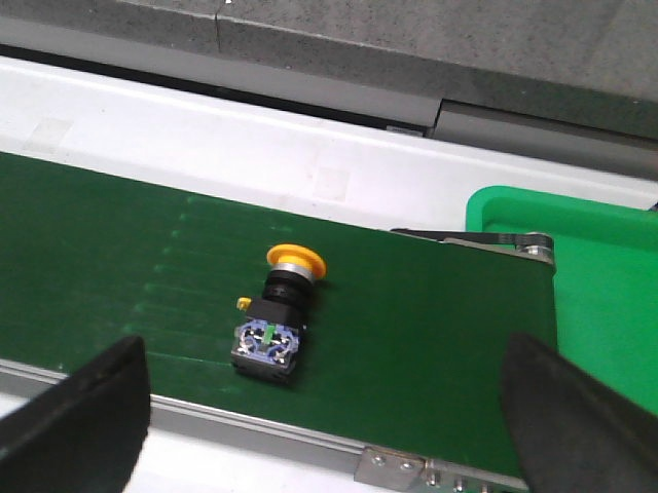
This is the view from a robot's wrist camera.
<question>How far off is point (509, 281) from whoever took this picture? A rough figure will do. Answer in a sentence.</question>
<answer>From the lens, point (509, 281) is about 0.34m away.</answer>
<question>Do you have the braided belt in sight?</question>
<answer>No</answer>
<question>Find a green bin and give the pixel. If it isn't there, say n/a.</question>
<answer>(576, 267)</answer>
